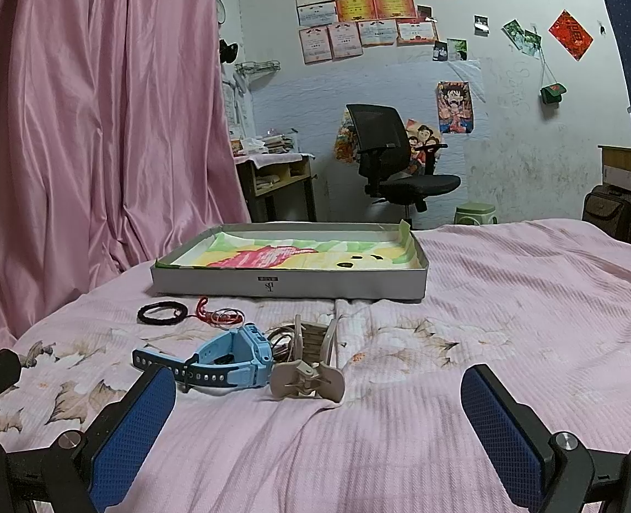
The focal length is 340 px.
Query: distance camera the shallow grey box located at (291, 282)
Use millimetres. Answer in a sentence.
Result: From the look of it, the shallow grey box located at (291, 282) is 377 millimetres from the camera.
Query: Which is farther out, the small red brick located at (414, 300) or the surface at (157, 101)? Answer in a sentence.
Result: I don't see the small red brick anywhere in the frame.
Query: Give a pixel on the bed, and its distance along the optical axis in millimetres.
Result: (533, 340), 252 millimetres
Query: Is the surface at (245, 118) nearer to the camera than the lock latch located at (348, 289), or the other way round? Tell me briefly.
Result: I can't find the lock latch in this picture.
